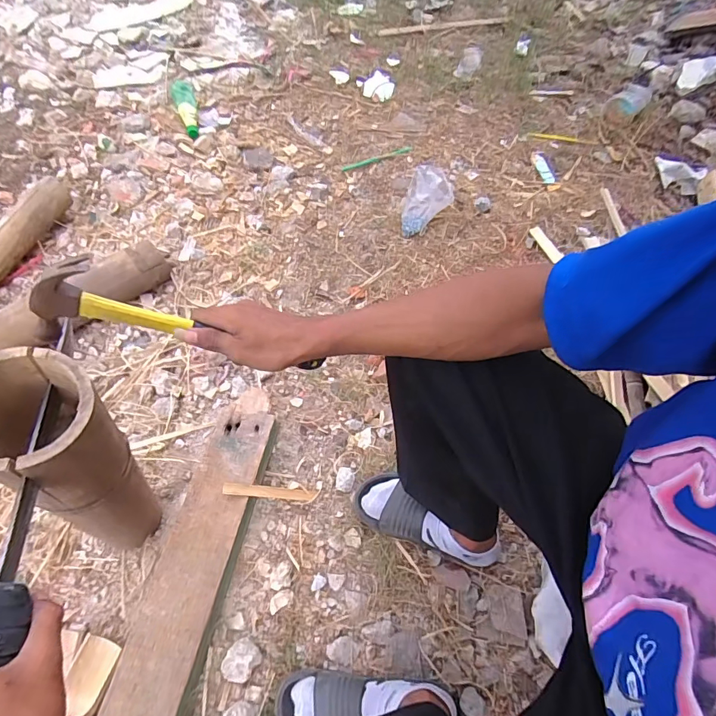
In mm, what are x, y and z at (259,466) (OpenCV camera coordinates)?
(-180, 200, 797)

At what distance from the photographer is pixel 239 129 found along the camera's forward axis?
138.0 centimetres

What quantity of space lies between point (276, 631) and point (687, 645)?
60.8 cm

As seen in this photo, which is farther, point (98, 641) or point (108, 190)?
point (108, 190)

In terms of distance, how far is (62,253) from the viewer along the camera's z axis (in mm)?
1113

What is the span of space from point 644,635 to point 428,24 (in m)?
2.144

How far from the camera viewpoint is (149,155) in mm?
1276

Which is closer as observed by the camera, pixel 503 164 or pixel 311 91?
pixel 503 164

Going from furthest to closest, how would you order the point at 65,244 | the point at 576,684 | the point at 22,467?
1. the point at 65,244
2. the point at 576,684
3. the point at 22,467

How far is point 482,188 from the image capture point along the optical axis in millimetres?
1224

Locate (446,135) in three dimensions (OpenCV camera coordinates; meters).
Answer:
(0.277, -0.690, 1.351)

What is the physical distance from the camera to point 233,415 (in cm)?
84.7

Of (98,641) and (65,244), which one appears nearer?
(98,641)

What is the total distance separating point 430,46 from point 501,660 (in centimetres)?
193.9

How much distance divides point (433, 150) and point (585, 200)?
1.508 feet

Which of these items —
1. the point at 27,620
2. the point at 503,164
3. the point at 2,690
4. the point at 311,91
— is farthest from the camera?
the point at 311,91

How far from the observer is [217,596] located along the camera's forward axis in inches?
27.29

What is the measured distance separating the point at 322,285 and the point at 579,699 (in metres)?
0.872

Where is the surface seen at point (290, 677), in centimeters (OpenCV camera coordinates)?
(-10.1, 48.3, 64.8)

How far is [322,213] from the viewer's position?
1.171 m

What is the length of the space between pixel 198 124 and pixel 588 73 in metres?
1.411

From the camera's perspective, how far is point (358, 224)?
45.66 inches

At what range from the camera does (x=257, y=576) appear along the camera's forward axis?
0.732 m
